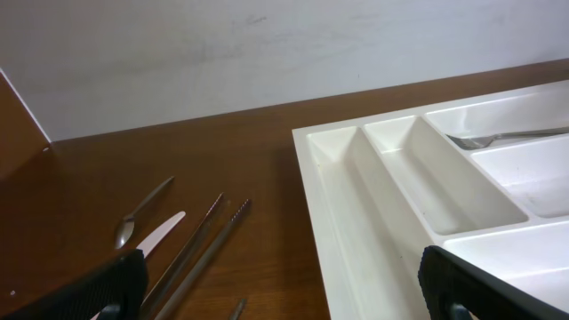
Input: Would pulling the metal utensil at 125,228 to the right bring it closer to the centre of the photo?
Output: Yes.
Input: Which side of the tray at 449,213 would you tap to send it toward the middle of the picture, right or left?
Output: Right.
Input: Which side of the metal utensil at 125,228 do I put my fingers on to slide it farther from the gripper, right or left, in the camera view?
Output: Right.
